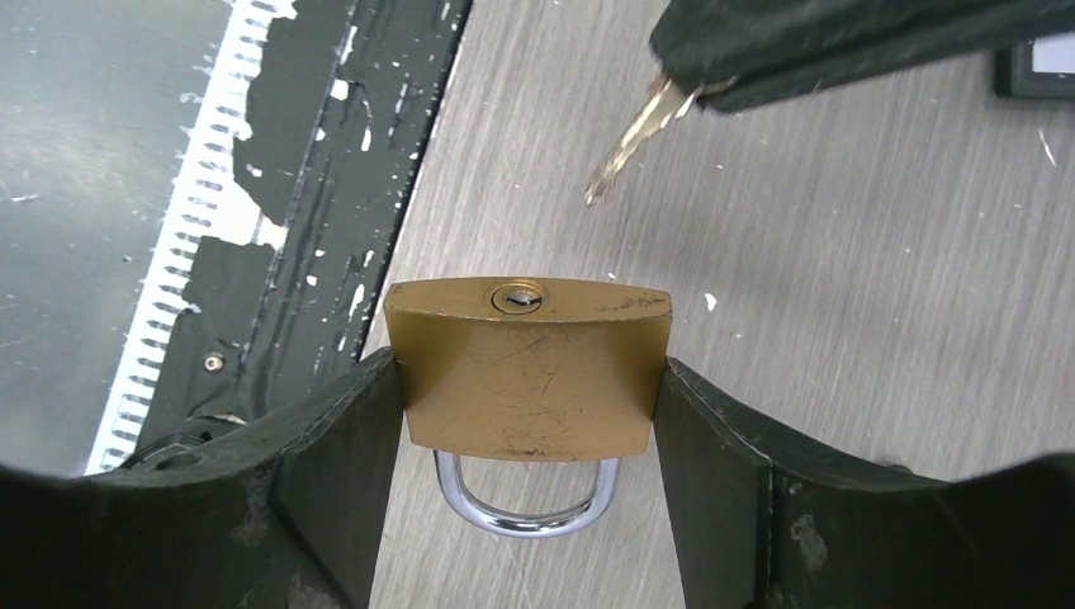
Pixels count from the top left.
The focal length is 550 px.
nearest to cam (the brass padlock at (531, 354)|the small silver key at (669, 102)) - the small silver key
